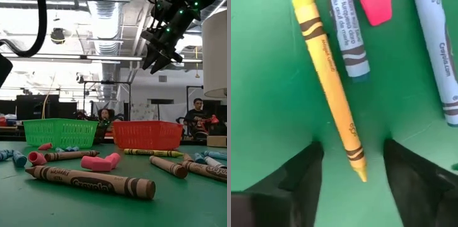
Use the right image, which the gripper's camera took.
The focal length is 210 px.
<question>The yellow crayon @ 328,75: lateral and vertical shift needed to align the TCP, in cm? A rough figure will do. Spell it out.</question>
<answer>one centimetre left; four centimetres up</answer>
